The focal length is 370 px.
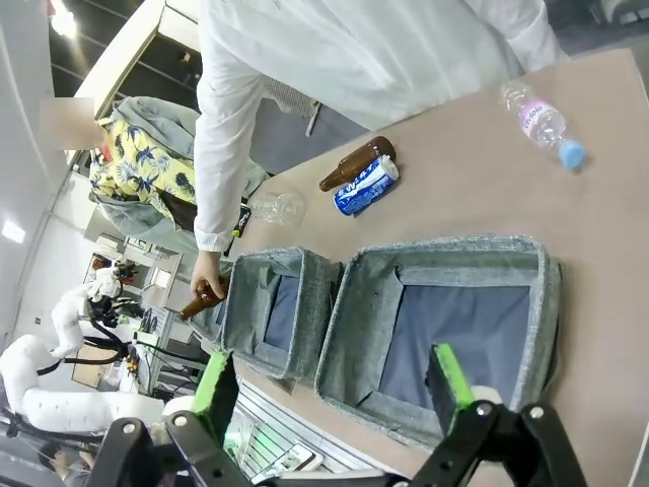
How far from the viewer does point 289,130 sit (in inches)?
156.91

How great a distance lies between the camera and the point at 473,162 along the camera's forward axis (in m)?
0.507

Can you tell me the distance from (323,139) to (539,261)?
307.7 cm

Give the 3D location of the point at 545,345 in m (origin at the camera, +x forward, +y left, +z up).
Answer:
(0.284, -0.201, -0.086)

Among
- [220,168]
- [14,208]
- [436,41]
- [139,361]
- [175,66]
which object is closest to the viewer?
[436,41]

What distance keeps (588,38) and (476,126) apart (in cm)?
152.8

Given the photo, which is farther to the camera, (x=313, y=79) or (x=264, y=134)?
(x=264, y=134)

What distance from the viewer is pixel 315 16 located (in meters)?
0.469

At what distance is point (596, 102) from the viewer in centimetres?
35.1

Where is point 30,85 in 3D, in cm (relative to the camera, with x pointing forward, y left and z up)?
(224.7, 263.5, 148.3)

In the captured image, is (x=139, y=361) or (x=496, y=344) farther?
(x=139, y=361)

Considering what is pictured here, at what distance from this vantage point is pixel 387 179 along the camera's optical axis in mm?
613

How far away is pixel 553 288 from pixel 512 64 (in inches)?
15.85

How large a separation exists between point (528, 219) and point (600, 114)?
17.6 centimetres

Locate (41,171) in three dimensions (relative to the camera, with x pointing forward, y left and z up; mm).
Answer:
(3714, 3759, 1050)

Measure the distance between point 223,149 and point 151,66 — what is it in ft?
19.511

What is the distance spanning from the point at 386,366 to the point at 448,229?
0.215 metres

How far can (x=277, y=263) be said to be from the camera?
0.729 m

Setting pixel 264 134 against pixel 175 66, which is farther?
pixel 175 66

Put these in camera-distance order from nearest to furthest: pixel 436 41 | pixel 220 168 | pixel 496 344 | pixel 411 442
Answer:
pixel 411 442 → pixel 496 344 → pixel 436 41 → pixel 220 168

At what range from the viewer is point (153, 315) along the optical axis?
2.594 m

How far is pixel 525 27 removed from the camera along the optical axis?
40.3 centimetres

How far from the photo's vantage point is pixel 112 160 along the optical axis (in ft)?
3.829
